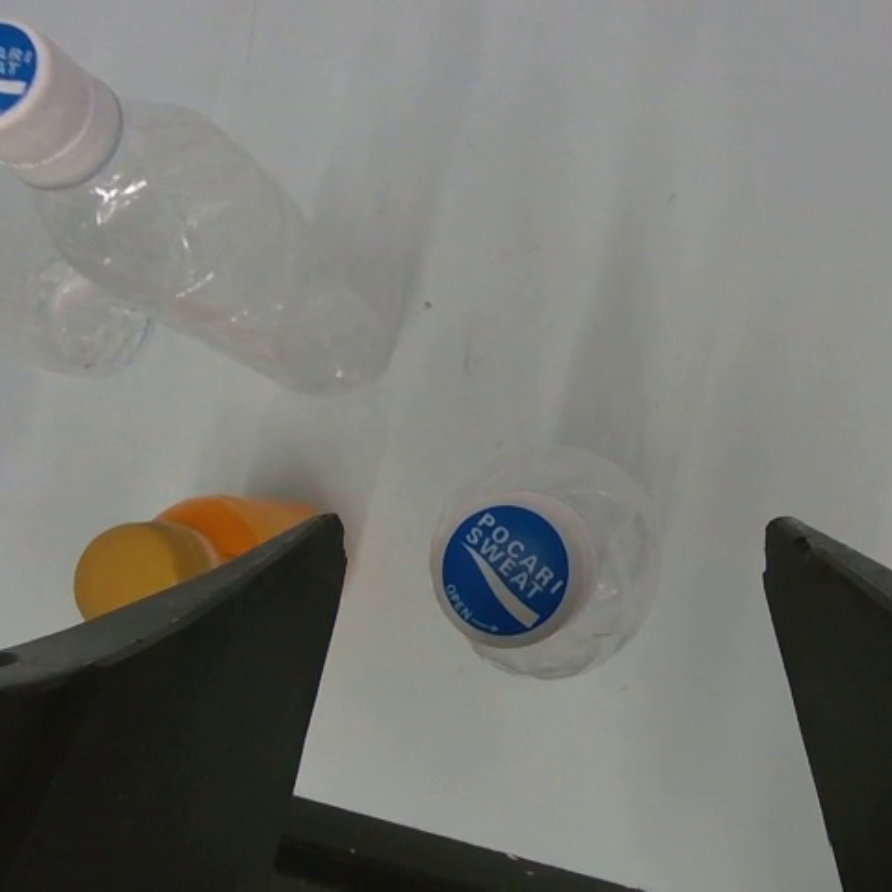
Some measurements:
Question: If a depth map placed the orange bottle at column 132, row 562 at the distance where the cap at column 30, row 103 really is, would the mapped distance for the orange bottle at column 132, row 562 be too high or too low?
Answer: too low

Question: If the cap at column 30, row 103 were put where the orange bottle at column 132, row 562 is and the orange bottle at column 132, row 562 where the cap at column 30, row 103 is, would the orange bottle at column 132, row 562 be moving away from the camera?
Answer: no

